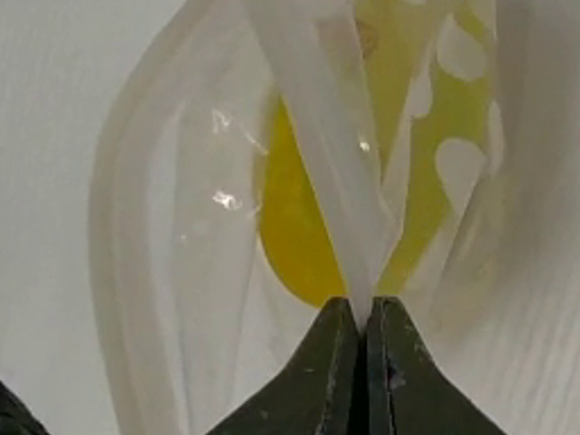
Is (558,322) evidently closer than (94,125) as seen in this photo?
Yes

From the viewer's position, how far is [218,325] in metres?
0.30

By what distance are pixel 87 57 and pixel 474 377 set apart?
0.18m

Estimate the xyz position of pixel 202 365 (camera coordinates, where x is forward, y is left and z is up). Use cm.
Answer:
(30.8, 2.9, -5.0)

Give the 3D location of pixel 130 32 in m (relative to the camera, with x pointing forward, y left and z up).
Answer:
(0.317, 0.055, 0.065)

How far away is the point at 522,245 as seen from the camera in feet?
0.85

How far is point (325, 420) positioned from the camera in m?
0.10

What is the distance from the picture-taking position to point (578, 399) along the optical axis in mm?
255

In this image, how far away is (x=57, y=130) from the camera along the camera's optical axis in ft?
1.10

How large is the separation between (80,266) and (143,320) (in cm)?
3.5

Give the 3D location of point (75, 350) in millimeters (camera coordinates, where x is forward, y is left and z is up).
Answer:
(339, 78, -49)

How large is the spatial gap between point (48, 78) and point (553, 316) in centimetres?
20.0

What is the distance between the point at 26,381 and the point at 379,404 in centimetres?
27.7

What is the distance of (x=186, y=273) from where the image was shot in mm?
308

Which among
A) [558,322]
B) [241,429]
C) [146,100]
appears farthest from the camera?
[146,100]

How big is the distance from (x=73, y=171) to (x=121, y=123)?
1.20 inches

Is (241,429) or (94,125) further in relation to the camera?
(94,125)

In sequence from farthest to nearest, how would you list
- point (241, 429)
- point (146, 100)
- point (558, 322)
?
point (146, 100) → point (558, 322) → point (241, 429)

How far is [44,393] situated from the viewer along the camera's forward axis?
1.139ft

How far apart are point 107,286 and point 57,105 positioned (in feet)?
0.23

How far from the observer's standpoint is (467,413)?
96mm

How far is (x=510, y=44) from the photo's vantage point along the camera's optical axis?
0.26 meters
